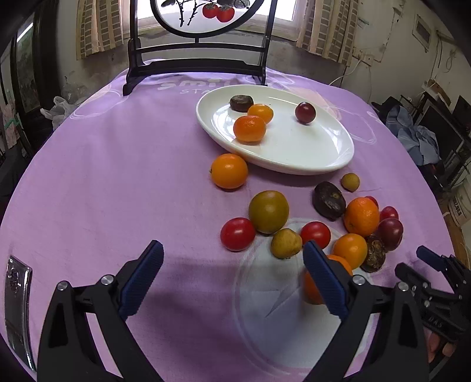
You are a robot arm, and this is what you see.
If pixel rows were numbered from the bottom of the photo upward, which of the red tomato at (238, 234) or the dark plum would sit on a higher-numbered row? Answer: The dark plum
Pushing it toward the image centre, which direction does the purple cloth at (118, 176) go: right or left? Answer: Right
